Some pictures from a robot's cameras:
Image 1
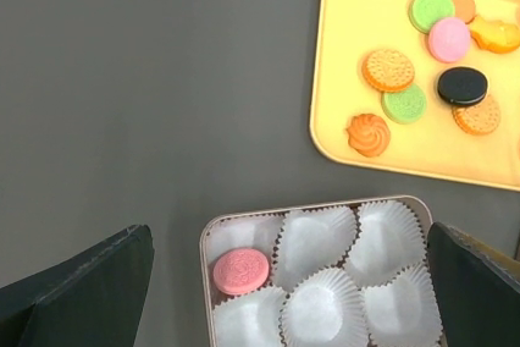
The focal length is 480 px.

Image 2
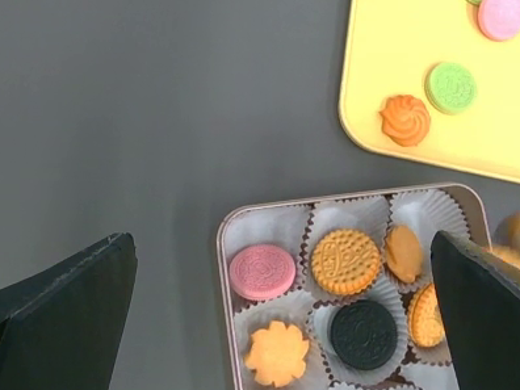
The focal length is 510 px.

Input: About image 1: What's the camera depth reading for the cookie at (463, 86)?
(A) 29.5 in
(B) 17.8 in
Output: B
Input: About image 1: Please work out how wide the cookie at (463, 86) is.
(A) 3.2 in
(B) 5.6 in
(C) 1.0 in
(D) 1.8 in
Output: D
